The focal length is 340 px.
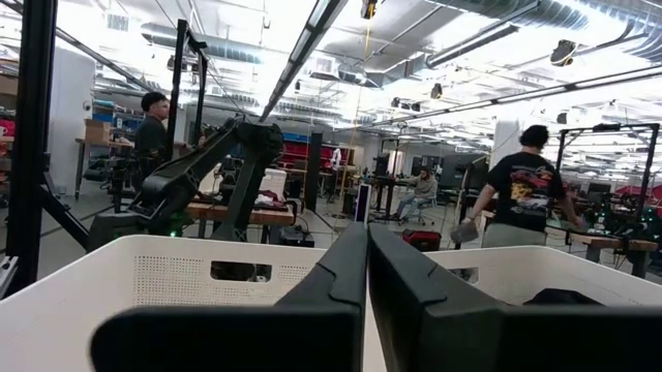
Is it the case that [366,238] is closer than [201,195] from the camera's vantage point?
Yes

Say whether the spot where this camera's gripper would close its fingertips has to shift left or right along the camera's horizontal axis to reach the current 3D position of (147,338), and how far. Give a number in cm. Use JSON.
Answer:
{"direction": "left", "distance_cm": 2.9}

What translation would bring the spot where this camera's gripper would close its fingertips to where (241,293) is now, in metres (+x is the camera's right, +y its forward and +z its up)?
(-0.131, 0.343, -0.129)

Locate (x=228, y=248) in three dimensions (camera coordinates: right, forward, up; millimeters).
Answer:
(-136, 445, -84)

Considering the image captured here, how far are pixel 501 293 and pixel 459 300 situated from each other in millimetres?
527

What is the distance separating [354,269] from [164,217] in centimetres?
52.8

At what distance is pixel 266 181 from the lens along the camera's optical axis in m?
2.214

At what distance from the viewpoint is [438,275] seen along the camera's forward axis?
0.233 feet

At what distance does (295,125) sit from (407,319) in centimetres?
563.0

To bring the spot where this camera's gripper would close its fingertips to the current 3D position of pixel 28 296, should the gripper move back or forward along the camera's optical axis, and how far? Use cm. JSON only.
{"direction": "forward", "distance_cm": 14.8}

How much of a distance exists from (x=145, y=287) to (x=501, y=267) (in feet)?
1.659

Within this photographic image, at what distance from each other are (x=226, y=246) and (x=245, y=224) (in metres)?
0.268

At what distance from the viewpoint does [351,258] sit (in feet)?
0.261

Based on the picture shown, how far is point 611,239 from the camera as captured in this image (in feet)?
8.736

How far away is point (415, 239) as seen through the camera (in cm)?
401.6

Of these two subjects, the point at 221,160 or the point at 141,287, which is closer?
the point at 141,287

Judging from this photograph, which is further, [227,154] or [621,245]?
[621,245]

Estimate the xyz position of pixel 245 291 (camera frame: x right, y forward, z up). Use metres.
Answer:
(-0.115, 0.453, -0.145)

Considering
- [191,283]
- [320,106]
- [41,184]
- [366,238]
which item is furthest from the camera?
[320,106]

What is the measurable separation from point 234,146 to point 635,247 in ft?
11.442

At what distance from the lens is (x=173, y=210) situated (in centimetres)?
53.7

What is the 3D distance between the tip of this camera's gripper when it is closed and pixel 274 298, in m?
0.386

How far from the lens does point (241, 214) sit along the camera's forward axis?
0.698 m

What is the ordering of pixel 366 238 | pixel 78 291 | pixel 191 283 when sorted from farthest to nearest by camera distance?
pixel 191 283
pixel 78 291
pixel 366 238

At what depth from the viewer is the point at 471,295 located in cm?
6.3

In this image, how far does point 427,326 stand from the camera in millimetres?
57

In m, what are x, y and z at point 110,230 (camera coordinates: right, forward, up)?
(-0.319, 0.480, -0.066)
